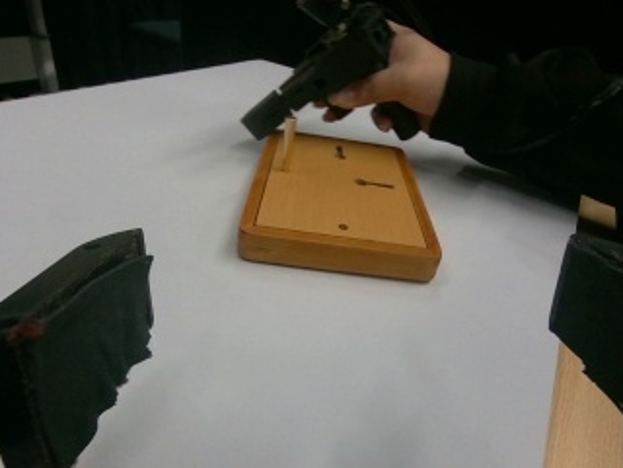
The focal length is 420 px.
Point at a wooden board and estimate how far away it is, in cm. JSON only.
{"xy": [335, 215], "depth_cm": 27.0}
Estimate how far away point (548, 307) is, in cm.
25.4
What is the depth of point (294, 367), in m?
0.192
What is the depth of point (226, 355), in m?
0.193
